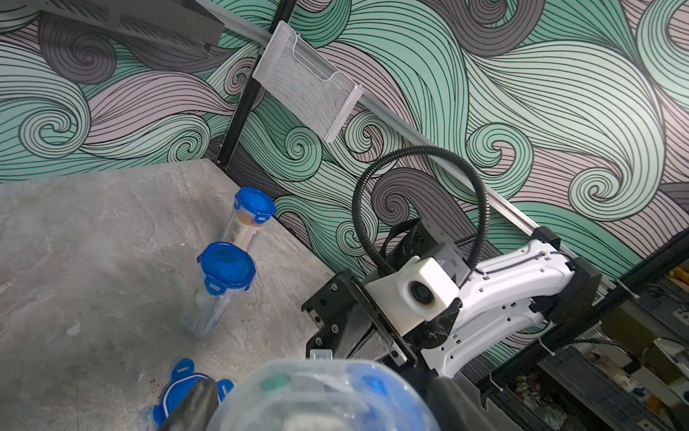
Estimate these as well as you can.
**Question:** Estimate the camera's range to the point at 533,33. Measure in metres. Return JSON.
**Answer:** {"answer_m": 0.680}

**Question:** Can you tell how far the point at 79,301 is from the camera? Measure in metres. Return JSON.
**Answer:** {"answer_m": 0.418}

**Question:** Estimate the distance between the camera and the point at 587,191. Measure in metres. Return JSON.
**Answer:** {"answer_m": 0.714}

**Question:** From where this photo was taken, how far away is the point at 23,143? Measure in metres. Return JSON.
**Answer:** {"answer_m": 0.485}

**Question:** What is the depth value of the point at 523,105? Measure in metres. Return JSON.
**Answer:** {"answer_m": 0.715}

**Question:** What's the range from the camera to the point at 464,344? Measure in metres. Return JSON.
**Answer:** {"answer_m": 0.504}

